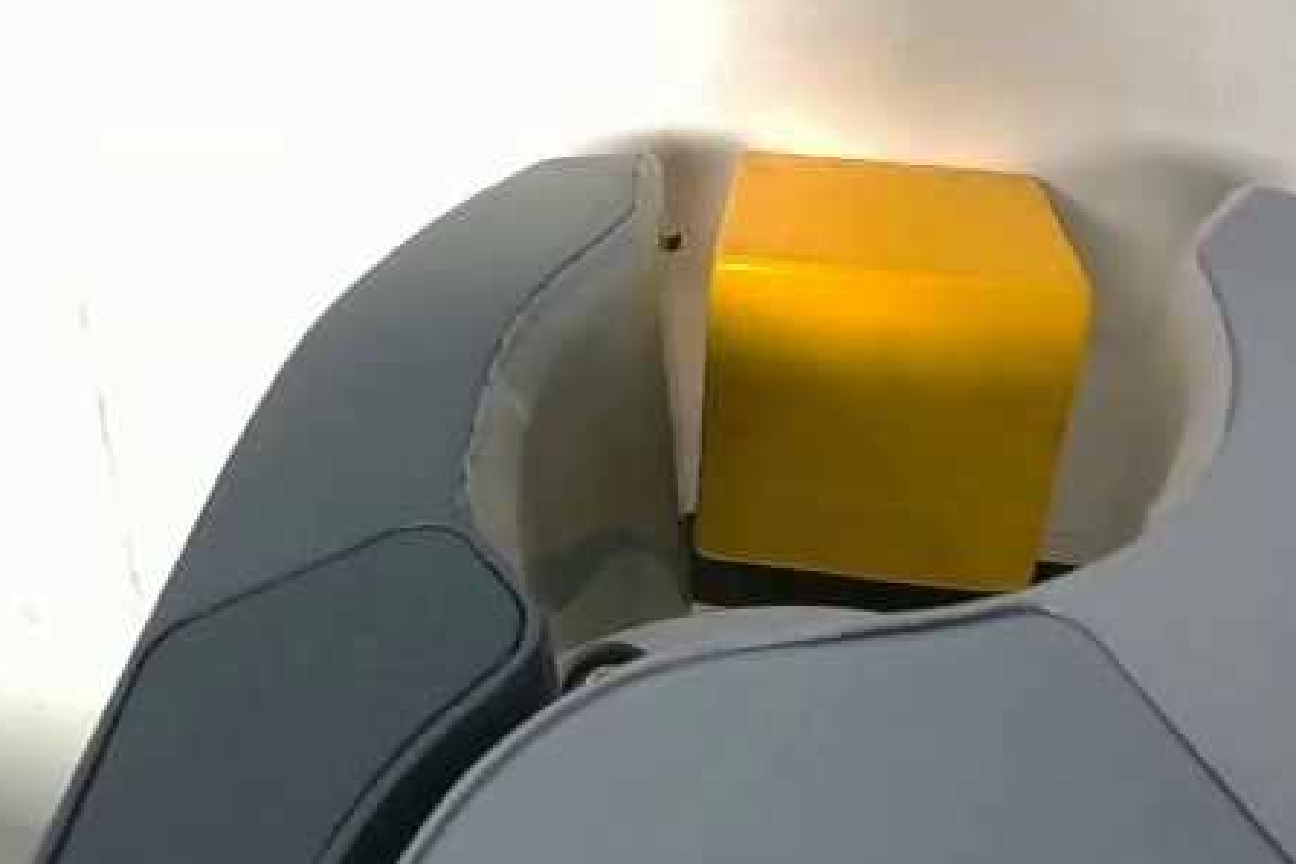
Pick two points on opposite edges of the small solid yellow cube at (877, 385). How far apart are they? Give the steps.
Actual size ≈ 3.8 cm
Opposite edges: (702, 376), (1073, 397)
Size in the image = sqrt((1073 - 702)^2 + (397 - 376)^2) = 372 px
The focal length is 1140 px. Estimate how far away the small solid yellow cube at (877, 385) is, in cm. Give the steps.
Distance = focal length * actual size / size in the image = 1140 * 3.8 / 372 = 11.6 cm
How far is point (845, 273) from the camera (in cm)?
11.6
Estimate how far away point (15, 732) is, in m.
0.233
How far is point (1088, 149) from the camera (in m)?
0.150
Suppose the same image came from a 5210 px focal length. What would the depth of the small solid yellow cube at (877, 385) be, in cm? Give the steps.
Distance = focal length * actual size / size in the image = 5210 * 3.8 / 372 = 53.2 cm
